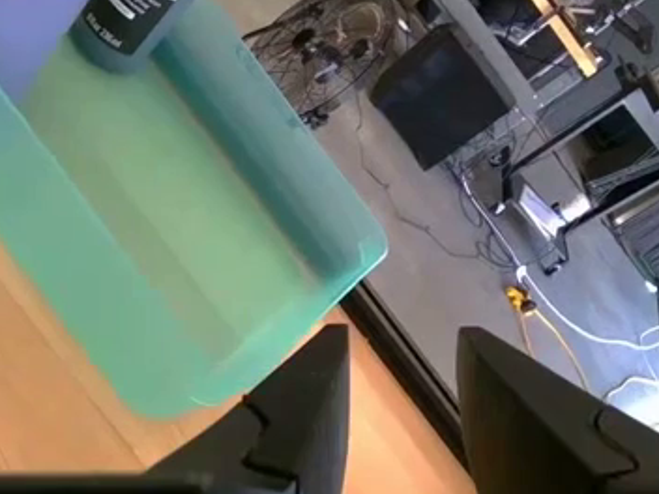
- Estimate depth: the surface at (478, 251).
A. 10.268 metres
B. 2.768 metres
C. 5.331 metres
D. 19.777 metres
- B.
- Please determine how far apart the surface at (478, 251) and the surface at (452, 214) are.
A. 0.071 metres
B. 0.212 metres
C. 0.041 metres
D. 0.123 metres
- B.
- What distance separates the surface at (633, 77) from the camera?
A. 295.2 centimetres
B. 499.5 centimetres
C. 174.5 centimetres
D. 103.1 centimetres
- A.
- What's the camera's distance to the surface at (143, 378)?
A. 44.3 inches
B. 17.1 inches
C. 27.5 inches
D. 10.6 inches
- D.
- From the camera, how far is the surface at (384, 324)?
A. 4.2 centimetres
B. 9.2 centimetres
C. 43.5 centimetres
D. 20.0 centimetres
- C.
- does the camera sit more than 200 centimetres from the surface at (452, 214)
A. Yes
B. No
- A.
